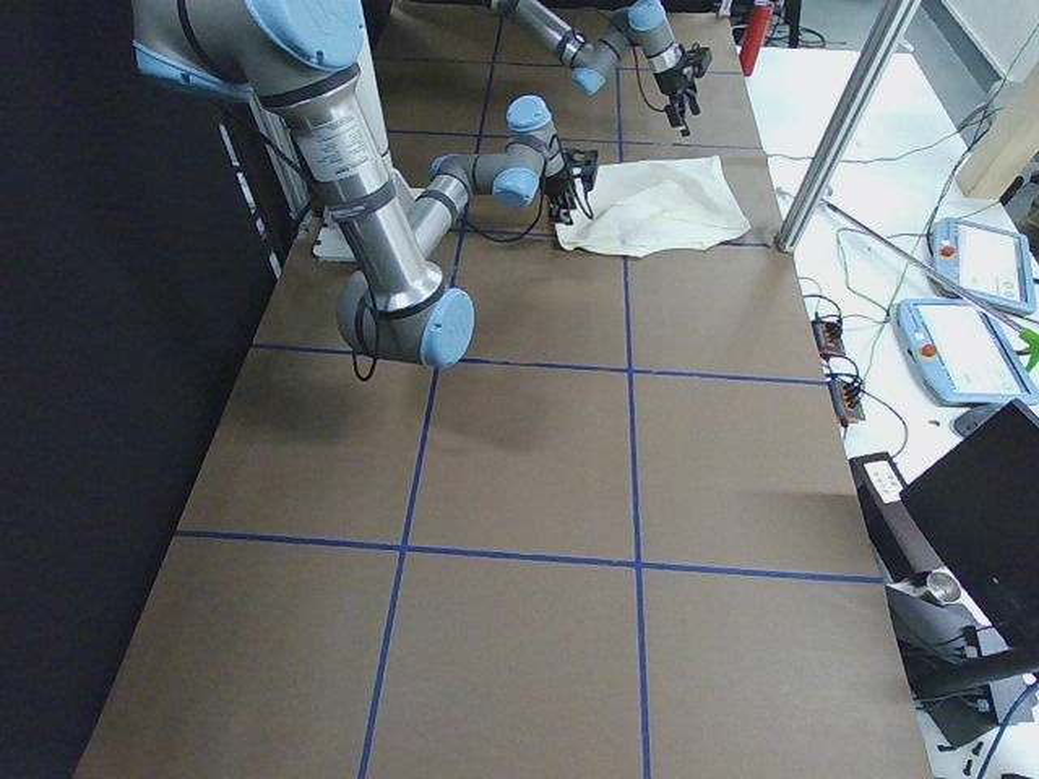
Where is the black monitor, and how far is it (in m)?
(981, 500), 0.861 m
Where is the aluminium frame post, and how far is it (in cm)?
(836, 140), 119.0 cm
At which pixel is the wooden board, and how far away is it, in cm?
(1008, 150), 160.3 cm
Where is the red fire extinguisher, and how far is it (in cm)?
(758, 28), 196.9 cm
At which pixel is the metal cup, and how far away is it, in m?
(945, 586), 1.061 m
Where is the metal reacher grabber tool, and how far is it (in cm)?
(1028, 348), 133.1 cm
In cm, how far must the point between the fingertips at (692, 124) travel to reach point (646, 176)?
16.8
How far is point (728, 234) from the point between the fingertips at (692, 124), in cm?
32.6
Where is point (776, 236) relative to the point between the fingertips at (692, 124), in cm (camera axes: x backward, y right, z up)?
11.2, 17.0, -31.7
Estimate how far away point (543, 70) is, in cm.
191.2
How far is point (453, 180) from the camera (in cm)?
110.5
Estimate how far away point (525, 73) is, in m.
1.894
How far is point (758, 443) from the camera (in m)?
1.140
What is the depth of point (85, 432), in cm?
86.3
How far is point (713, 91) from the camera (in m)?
1.852
